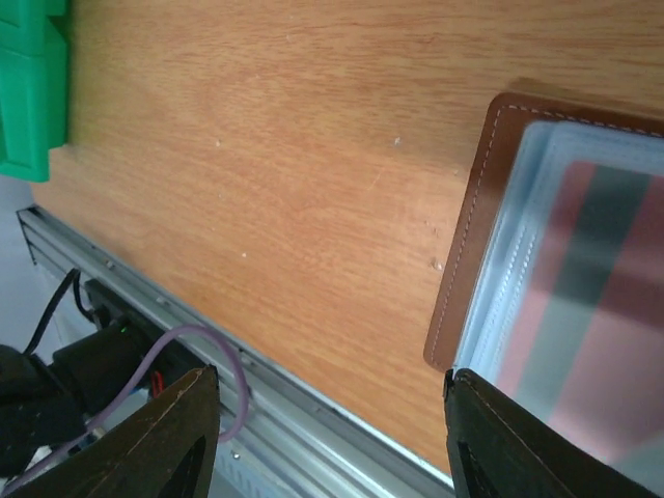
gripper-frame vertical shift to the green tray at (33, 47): Up 7.4cm
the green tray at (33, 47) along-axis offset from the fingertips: 19.4cm
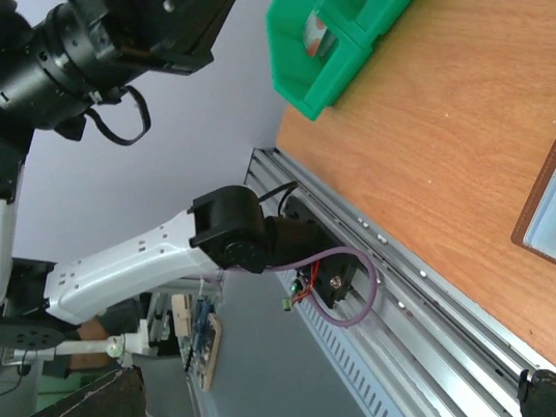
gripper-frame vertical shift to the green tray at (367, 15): Up 10.5cm
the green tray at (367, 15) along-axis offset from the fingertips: 40.9cm
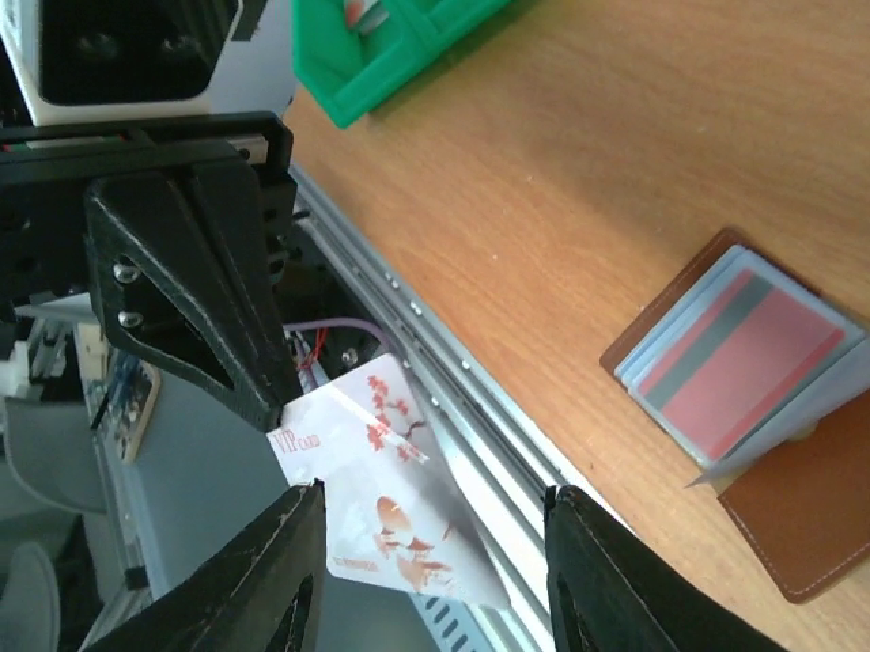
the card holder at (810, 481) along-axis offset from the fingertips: 10.8cm
